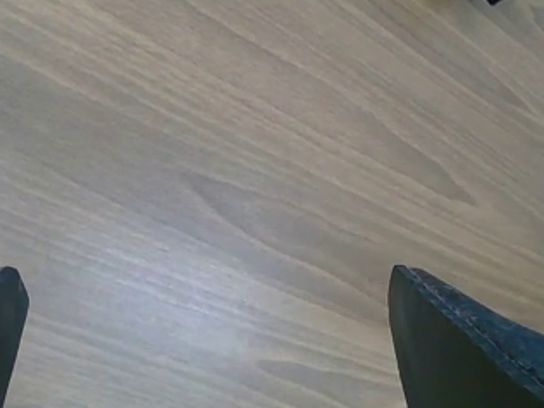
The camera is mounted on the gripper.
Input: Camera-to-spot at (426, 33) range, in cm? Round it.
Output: About 40cm
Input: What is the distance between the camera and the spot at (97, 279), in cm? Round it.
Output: About 28cm
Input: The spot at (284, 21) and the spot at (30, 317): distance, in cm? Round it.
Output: About 19cm
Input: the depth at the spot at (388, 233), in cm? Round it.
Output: About 37cm
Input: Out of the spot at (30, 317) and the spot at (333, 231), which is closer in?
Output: The spot at (30, 317)
